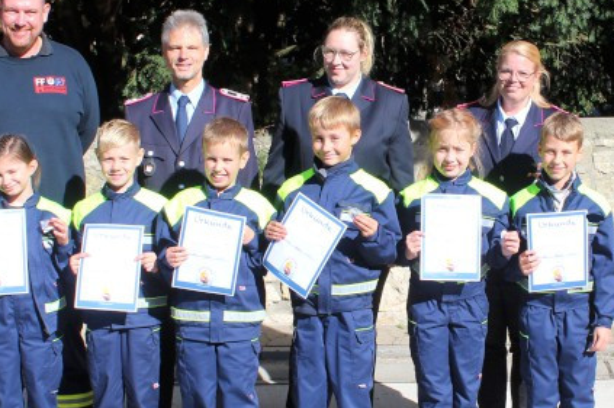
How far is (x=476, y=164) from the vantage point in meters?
4.47

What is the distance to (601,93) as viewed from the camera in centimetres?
960

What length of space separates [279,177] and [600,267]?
142 cm

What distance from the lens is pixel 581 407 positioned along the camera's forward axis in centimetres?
420

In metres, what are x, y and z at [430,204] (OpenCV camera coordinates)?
(0.49, 0.00, 4.09)

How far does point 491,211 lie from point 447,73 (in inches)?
158

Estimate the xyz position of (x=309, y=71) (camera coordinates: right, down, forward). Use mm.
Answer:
(19, -915, 7077)

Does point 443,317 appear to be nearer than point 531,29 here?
Yes

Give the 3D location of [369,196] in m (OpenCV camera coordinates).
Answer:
(0.25, -0.03, 4.10)

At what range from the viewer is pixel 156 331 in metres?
4.19

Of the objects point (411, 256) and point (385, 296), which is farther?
point (385, 296)

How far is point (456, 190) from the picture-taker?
13.8 feet

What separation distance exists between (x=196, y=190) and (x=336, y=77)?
790 mm

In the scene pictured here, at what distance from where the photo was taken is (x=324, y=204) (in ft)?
13.4

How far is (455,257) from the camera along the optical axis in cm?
405

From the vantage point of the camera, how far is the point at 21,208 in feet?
13.7

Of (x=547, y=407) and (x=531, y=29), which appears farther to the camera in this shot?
(x=531, y=29)

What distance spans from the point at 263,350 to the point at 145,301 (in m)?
1.94

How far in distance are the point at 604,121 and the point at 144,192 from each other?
329cm

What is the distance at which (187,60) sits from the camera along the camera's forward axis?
432 cm

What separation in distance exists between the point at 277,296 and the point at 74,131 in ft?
7.26
